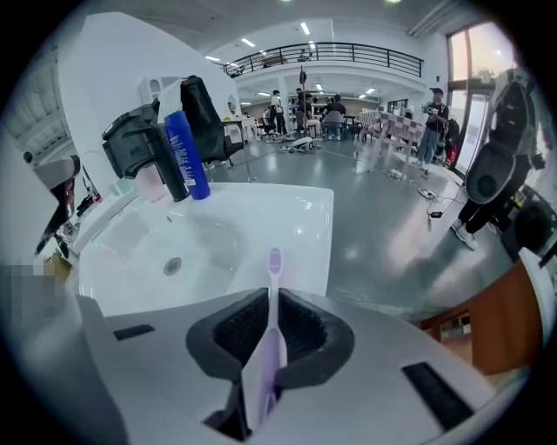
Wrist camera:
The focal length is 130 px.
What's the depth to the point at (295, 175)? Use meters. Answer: 1.517 meters, roughly.
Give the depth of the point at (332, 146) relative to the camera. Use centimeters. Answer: Approximately 253.5 centimeters.
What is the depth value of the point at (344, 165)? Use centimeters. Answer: It's 165.3 centimeters away.
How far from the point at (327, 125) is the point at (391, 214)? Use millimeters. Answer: ~3142 millimeters
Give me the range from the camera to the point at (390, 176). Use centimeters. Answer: It's roughly 132.2 centimeters from the lens.
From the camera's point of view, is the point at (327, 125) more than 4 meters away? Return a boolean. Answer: False
